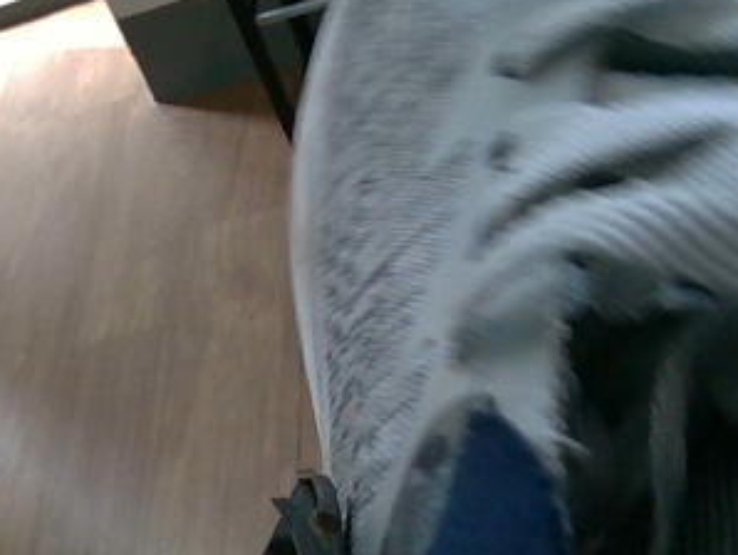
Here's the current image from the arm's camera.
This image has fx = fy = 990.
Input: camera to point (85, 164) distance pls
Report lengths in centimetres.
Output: approx. 116.7 cm
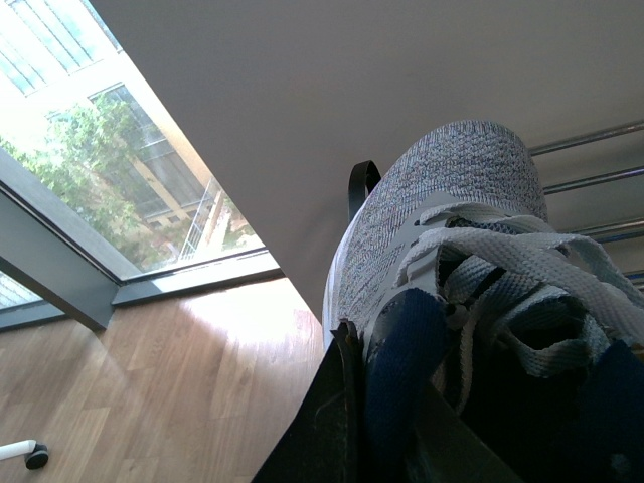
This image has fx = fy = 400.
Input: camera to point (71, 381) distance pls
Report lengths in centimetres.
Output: approx. 152.4 cm
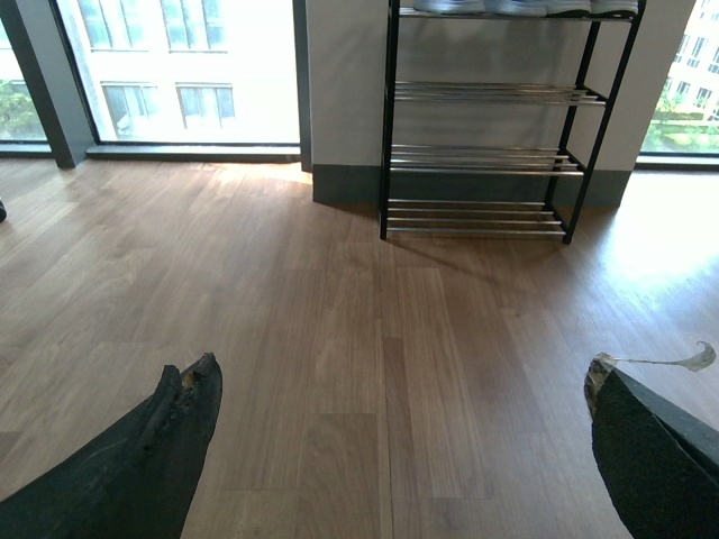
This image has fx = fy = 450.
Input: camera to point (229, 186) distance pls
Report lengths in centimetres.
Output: approx. 150.0 cm
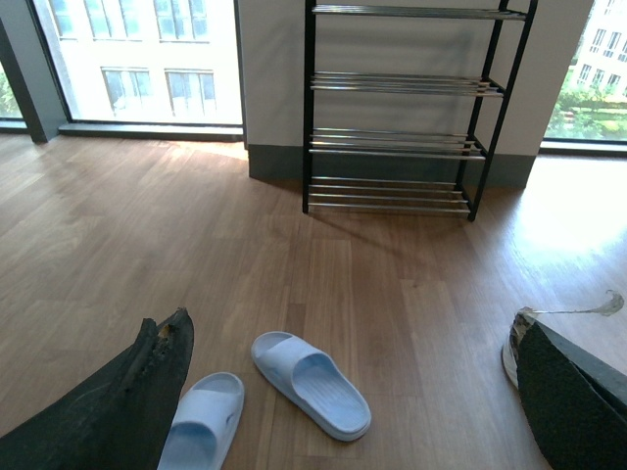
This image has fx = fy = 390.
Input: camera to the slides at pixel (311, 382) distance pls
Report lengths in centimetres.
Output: approx. 63.7 cm
